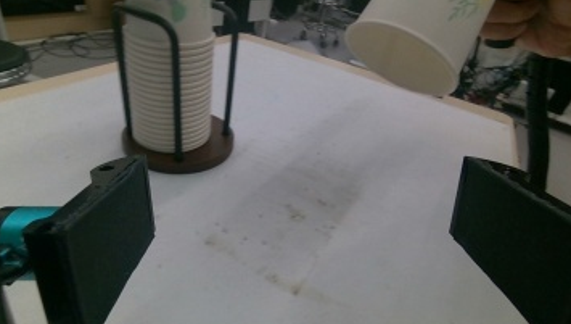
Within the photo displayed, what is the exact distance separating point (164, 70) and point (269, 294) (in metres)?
0.18

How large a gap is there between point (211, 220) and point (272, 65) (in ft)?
1.31

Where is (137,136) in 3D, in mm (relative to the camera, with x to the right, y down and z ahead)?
(-134, -23, 309)

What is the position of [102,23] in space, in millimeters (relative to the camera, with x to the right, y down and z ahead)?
(-1298, -979, 2416)

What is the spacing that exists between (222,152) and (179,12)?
127 millimetres

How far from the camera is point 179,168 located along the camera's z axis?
0.987ft

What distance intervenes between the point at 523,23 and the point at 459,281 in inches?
7.50

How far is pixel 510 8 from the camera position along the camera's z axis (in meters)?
0.24

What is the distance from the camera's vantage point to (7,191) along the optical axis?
25.1cm

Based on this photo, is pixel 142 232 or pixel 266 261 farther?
pixel 266 261

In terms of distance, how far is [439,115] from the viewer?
0.54 m

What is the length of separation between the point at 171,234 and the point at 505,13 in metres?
0.28

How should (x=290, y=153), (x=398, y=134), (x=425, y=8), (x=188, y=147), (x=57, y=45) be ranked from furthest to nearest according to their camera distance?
(x=57, y=45)
(x=398, y=134)
(x=290, y=153)
(x=188, y=147)
(x=425, y=8)

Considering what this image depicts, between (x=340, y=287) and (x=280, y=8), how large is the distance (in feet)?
12.34

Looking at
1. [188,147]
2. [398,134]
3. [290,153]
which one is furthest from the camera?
[398,134]

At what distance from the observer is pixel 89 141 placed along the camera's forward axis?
323 mm

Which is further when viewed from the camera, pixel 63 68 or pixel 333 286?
pixel 63 68

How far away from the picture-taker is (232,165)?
331 mm

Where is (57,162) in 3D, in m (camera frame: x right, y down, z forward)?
(-0.196, 0.000, 0.289)

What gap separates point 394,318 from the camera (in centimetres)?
22.2

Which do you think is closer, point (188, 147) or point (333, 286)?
point (333, 286)

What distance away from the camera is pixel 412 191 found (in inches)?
13.75

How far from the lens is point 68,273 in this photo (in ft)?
0.18
